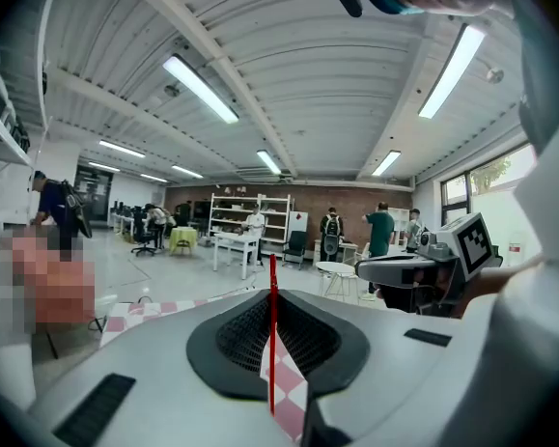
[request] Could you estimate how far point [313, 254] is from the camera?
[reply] Approximately 4.45 m.
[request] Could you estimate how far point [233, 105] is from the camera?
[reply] Approximately 1.83 m.
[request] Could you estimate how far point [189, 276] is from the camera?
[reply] Approximately 2.31 m.
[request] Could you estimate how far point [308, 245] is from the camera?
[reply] Approximately 4.49 m.
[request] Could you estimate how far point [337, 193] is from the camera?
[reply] Approximately 4.35 m.
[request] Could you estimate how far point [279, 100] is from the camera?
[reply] Approximately 1.71 m.
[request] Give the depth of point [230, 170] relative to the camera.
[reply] Roughly 4.40 m from the viewpoint.
